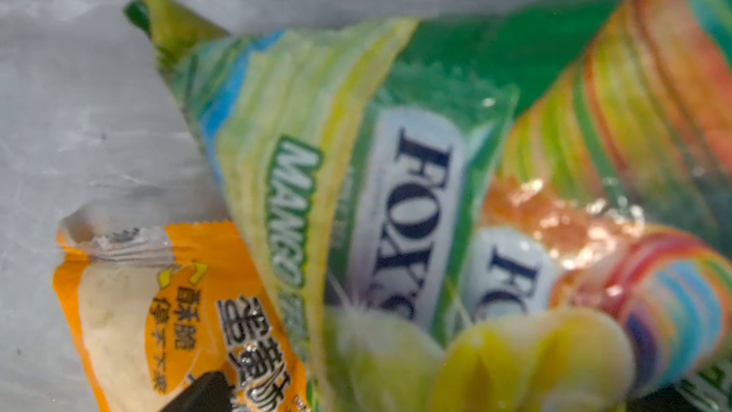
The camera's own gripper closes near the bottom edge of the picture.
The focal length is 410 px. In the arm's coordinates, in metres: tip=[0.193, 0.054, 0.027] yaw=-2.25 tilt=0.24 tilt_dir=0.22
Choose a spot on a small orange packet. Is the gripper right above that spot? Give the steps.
Small orange packet: at (170, 314)
Spot straight below the gripper: (433, 334)
Offset right in the image ≈ -0.057 m
Offset up in the image ≈ 0.017 m
Image right, in the arm's axes = (cos(yaw), sin(yaw)) = (cos(-2.25), sin(-2.25)) = (-0.628, -0.778)
Image up, in the arm's axes = (-sin(yaw), cos(yaw)) = (0.778, -0.628)
Move = offset right × image right + offset up × image up = -0.057 × (-0.628, -0.778) + 0.017 × (0.778, -0.628) = (0.049, 0.034) m
New position = tip + move = (0.193, 0.054) + (0.049, 0.034) = (0.242, 0.088) m
Length of the move = √(0.049² + 0.034²) = 0.060 m
Lined up (within 0.02 m)? 0.060 ≥ 0.02, so no
